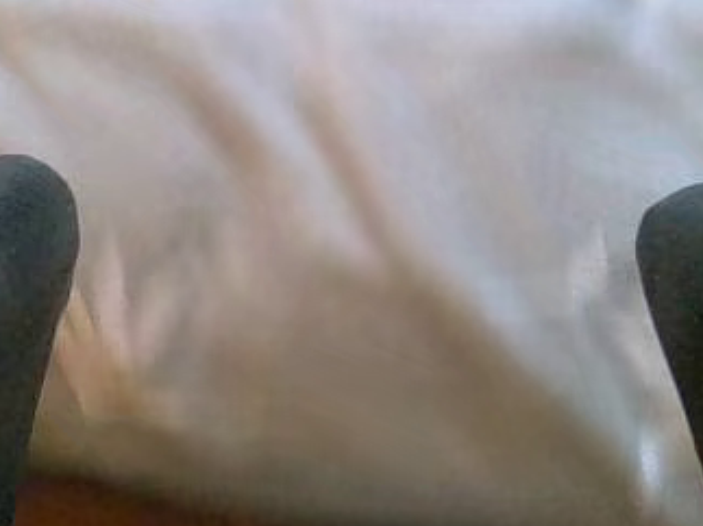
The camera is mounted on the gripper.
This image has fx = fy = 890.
[request] Tell me the distance from the camera to point column 475, row 229. [meters]
[reply] about 0.286 m
[request] How far into the scene is point column 168, row 185, counting from the camera? [meters]
[reply] about 0.280 m
[request] Find the distance between point column 392, row 335 and the camera. [meters]
[reply] about 0.282 m
[request] How distant is point column 392, row 335 from point column 475, row 229? [meters]
[reply] about 0.044 m
[request] What's the straight distance from point column 225, row 405 over to point column 168, row 185? [meters]
[reply] about 0.073 m
[request] How far away from the viewer does point column 538, row 524 sit? [meters]
[reply] about 0.305 m
[request] Please compute the straight-line distance between point column 538, row 524 and point column 223, row 283. [meters]
[reply] about 0.133 m
